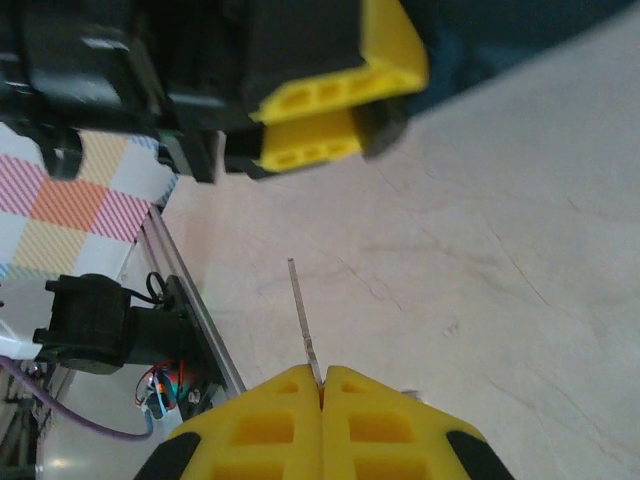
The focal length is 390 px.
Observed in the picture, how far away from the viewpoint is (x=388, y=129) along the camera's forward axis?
0.145 m

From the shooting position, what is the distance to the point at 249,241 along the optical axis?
0.421 meters

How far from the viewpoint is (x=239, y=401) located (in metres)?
0.073

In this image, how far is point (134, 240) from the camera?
0.709m

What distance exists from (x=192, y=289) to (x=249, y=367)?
6.70 inches

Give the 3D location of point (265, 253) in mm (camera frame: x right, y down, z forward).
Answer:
(-50, 12, 393)

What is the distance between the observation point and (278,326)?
34.8 centimetres

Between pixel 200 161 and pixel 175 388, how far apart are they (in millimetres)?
356

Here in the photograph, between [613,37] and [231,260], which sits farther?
[231,260]

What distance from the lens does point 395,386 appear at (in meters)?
0.247

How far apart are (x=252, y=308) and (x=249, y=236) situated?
82 mm

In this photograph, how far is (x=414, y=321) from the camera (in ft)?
0.820

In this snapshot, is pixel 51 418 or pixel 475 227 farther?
pixel 51 418

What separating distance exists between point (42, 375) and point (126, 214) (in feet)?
1.752

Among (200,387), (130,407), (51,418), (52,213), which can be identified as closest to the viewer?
(200,387)

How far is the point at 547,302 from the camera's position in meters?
0.197

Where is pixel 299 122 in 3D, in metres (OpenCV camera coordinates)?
(-0.007, -0.050, 0.164)
